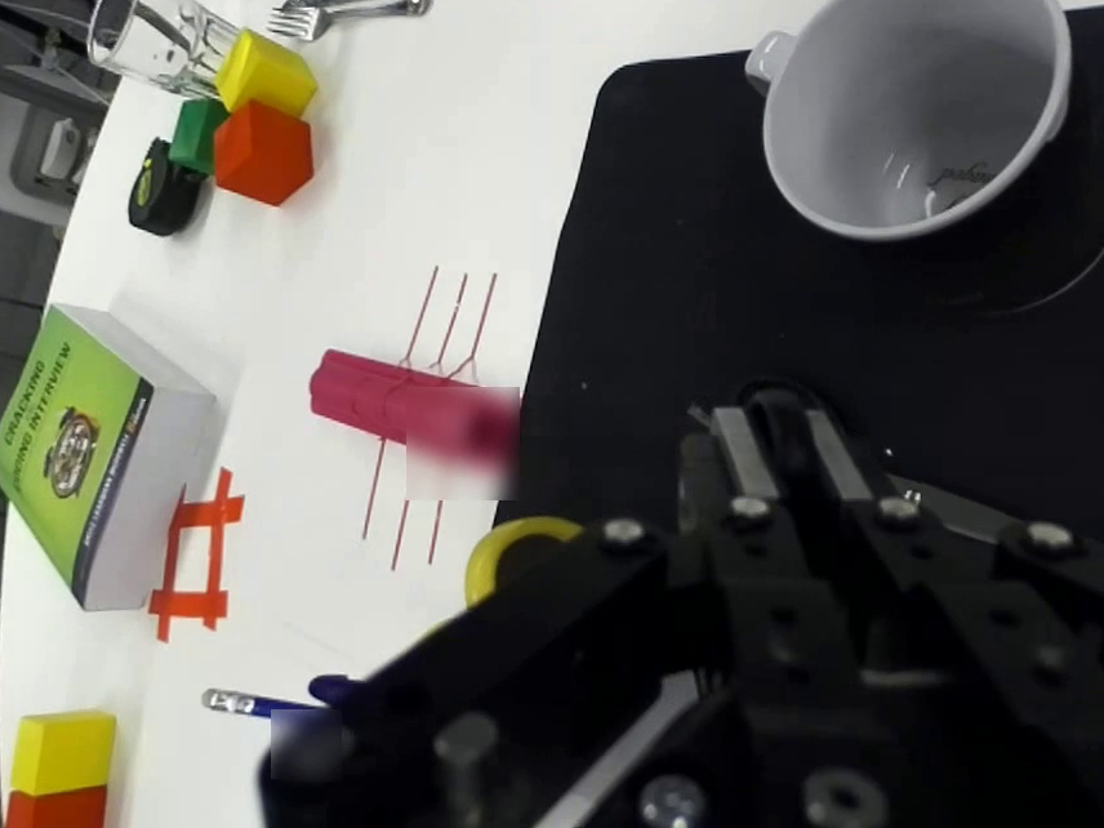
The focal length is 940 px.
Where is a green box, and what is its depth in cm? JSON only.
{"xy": [203, 114], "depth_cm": 71.2}
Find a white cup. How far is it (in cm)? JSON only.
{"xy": [918, 81], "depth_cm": 32.5}
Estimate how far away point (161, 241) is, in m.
0.82
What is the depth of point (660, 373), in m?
0.43
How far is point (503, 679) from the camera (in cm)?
9.7
